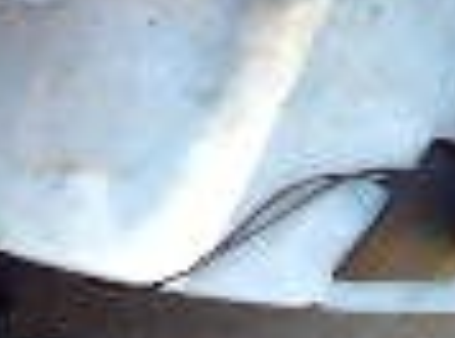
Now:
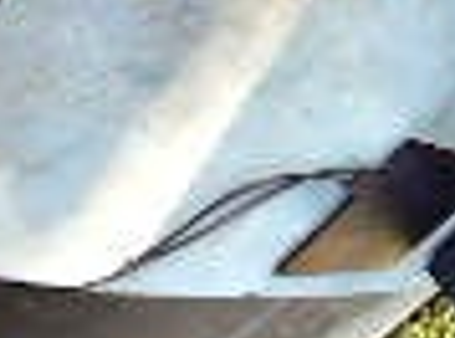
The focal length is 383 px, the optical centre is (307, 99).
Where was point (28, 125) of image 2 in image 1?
[121, 138]
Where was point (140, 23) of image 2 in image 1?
[195, 59]
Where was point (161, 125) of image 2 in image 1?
[218, 135]
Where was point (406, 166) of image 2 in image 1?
[443, 167]
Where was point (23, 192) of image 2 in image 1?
[115, 194]
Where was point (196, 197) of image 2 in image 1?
[252, 196]
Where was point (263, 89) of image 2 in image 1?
[292, 102]
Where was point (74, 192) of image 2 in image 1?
[155, 192]
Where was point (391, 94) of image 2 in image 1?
[407, 99]
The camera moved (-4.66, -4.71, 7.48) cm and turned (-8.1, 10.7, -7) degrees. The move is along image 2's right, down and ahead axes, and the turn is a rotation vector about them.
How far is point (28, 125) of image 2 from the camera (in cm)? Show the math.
In image 1: (121, 138)
Lens distortion: too large to triangulate
Depth by eye ≈ 20.0 cm
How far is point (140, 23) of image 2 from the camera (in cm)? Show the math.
In image 1: (195, 59)
Lens distortion: too large to triangulate
Depth by eye ≈ 20.4 cm
